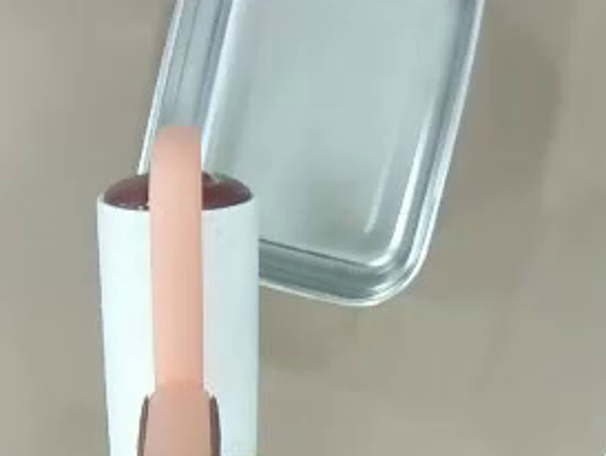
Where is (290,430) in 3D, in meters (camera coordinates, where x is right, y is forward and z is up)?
(-0.005, 0.395, -0.101)

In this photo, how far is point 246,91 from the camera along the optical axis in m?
0.39

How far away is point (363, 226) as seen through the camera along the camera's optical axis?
385 millimetres

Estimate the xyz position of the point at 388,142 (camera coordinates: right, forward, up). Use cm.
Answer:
(4.1, 38.3, 4.1)

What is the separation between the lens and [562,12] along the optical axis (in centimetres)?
37.0

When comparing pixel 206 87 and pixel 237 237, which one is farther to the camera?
pixel 206 87

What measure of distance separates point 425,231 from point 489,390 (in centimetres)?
10.0

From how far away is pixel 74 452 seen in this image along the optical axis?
0.41 m

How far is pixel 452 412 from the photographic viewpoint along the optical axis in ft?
1.26

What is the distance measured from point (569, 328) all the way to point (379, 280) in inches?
4.00

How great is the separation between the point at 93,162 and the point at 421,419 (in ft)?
0.69

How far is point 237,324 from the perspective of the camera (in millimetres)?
198

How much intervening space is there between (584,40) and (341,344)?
190 mm

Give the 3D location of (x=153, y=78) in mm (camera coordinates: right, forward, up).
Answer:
(-74, 398, 76)

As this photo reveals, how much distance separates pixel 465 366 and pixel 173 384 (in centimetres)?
24.5

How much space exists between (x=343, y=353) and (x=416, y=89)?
0.13m

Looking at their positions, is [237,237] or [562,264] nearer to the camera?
[237,237]

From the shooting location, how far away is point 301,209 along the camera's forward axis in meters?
0.39

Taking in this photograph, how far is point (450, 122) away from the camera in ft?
1.12

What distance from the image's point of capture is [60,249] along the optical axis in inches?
16.05
